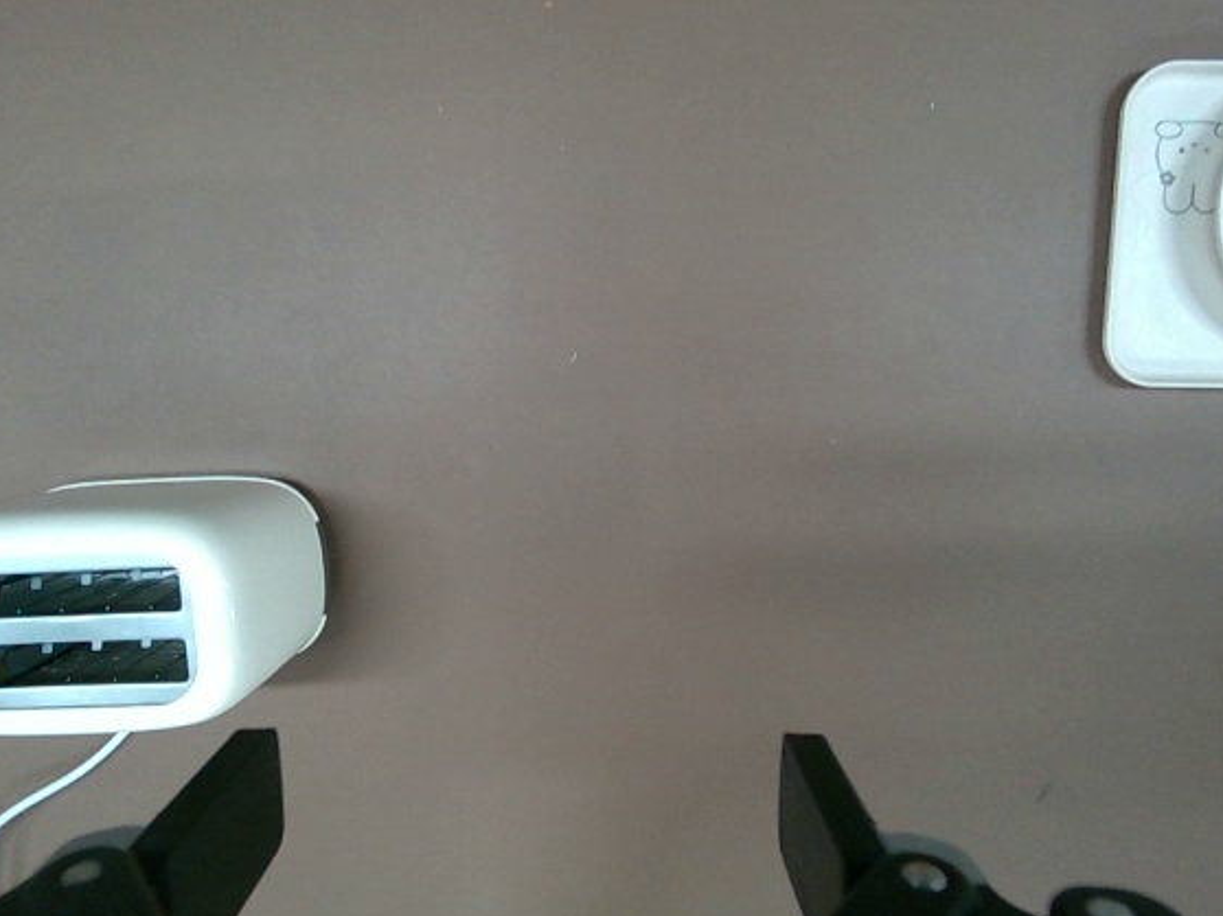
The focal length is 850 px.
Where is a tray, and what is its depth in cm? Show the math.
Position in the image: (1158, 279)
Opposite edges: (1190, 62), (1190, 386)
Apparent span = 386 - 62 = 324 px
Actual span ≈ 22.4 cm
Depth = focal length * actual span / apparent span = 850 * 22.4 / 324 = 58.8 cm
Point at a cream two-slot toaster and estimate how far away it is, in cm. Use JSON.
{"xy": [95, 630], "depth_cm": 50.1}
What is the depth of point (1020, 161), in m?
0.594
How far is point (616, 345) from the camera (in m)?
0.613
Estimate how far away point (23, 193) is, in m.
0.612
